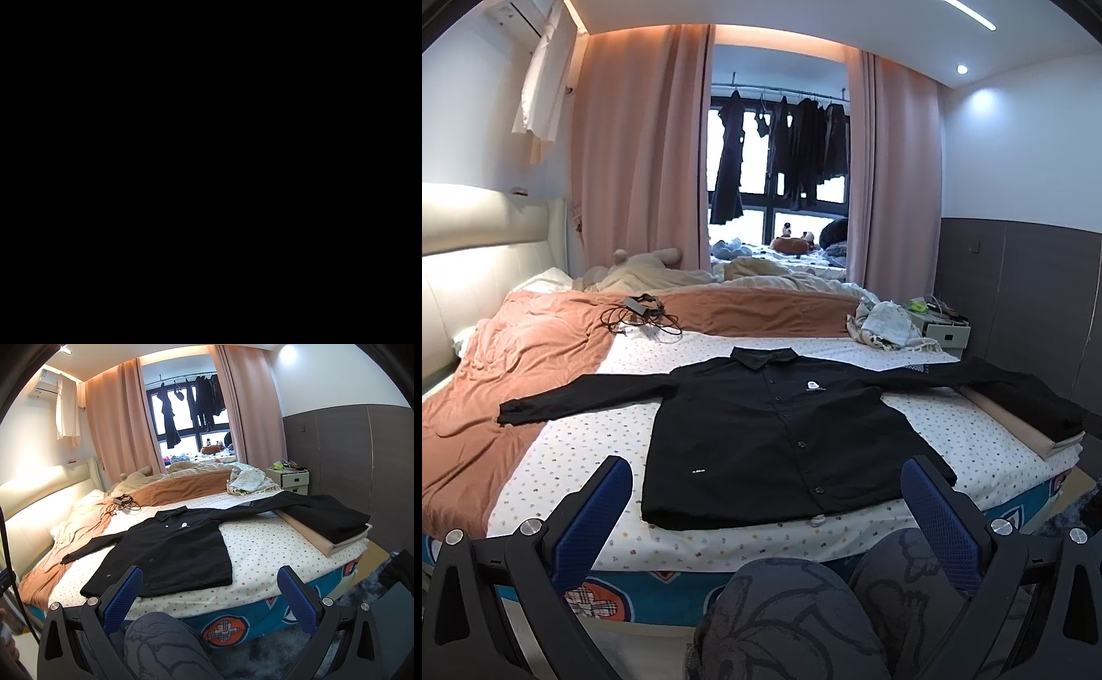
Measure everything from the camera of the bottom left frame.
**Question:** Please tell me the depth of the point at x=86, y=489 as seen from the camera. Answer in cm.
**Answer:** 147.4 centimetres

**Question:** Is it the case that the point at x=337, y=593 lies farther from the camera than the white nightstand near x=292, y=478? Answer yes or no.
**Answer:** No

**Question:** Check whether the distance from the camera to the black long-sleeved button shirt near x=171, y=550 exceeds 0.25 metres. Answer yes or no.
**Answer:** Yes

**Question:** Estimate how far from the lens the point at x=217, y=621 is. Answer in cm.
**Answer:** 42.7 centimetres

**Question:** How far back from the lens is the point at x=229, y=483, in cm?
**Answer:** 126.0 centimetres

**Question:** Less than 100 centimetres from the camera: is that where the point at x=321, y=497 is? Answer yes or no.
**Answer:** Yes

